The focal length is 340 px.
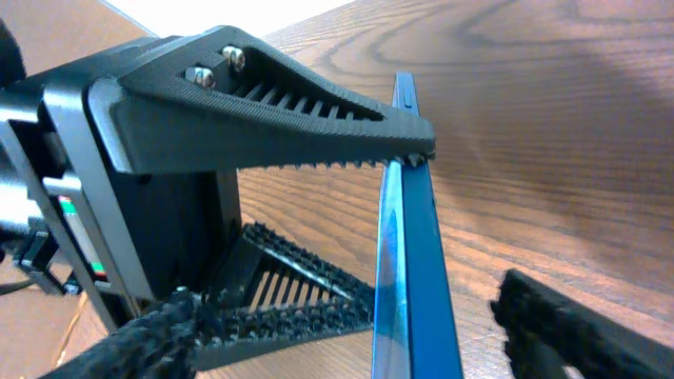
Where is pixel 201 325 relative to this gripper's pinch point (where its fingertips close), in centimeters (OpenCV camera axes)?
(-4.8, 1.6, 3.0)

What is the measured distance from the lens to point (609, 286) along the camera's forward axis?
7.88 inches

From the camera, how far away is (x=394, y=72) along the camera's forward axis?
1.257 ft

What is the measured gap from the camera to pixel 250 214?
46.1cm

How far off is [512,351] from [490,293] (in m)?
0.17

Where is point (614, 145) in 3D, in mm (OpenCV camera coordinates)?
(186, -28, 224)

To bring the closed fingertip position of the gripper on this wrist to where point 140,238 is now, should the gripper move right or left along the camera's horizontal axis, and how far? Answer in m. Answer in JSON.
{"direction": "left", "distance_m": 0.052}

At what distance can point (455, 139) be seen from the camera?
30.3 centimetres

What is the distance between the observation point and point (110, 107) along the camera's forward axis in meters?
0.07

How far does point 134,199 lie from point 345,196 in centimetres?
28.2

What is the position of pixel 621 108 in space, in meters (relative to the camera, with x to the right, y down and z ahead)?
(0.196, -0.054, 0.229)

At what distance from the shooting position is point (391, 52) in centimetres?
39.9

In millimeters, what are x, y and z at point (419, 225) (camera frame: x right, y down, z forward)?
(18, 8, 73)

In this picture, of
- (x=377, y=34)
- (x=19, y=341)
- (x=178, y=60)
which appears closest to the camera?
(x=178, y=60)

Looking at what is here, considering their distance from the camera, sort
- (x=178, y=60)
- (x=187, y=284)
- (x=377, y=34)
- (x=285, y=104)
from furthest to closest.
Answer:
(x=377, y=34)
(x=187, y=284)
(x=285, y=104)
(x=178, y=60)

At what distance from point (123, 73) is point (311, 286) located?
11.3 cm

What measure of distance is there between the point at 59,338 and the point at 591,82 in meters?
1.00

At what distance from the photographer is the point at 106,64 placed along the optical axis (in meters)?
0.07

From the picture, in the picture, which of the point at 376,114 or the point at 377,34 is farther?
the point at 377,34

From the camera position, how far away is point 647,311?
18.7 cm

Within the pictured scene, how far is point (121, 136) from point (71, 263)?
57 millimetres

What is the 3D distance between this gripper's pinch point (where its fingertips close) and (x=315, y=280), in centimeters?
5.5

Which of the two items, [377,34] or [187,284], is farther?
[377,34]

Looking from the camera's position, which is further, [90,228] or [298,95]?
[298,95]

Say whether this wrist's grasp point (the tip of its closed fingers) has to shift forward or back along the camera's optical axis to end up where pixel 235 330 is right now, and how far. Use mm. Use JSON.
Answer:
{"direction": "forward", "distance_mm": 31}

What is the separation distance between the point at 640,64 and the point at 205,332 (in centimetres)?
31.1

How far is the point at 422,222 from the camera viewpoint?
7.4cm
